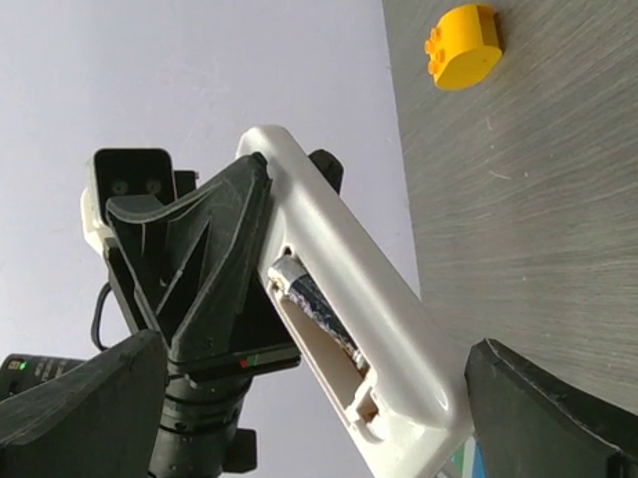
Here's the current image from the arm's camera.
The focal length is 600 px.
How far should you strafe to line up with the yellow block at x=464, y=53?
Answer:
right 3.7 inches
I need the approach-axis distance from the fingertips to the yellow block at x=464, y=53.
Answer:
11.4 inches
